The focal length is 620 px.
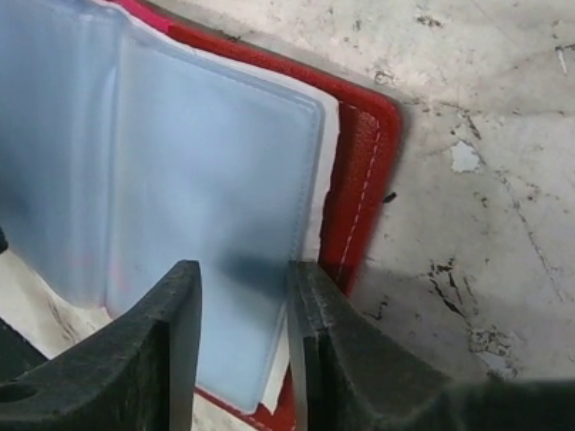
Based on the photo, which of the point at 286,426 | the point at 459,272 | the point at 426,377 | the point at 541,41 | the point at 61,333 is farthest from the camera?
the point at 61,333

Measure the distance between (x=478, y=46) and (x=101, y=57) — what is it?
9.5 cm

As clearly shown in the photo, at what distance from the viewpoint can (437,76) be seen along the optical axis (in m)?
0.119

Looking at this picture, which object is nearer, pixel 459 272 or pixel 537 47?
pixel 537 47

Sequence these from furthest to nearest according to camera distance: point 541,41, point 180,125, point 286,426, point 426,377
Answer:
point 286,426
point 180,125
point 541,41
point 426,377

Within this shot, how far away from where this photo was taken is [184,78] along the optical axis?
146mm

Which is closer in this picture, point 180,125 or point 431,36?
point 431,36

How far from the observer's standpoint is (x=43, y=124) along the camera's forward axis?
17.7 centimetres

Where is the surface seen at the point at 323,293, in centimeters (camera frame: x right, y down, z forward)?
(0.7, 1.5, 11.9)

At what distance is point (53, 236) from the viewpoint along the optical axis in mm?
193

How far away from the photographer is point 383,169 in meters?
0.130

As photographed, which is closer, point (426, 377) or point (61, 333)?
point (426, 377)

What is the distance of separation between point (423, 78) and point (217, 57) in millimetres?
48

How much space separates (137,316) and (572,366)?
0.279ft

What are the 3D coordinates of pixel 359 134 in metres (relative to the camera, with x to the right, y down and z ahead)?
(0.015, -0.017, 0.129)

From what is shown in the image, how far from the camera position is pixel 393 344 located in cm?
9.4

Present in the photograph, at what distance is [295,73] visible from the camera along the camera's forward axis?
0.438 feet

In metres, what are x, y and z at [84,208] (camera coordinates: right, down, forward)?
(-0.060, -0.002, 0.181)

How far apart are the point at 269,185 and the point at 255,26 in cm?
3.6

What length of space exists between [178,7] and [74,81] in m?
0.036

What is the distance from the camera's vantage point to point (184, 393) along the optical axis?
0.378 feet

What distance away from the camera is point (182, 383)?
0.366 ft

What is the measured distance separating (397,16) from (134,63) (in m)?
0.069
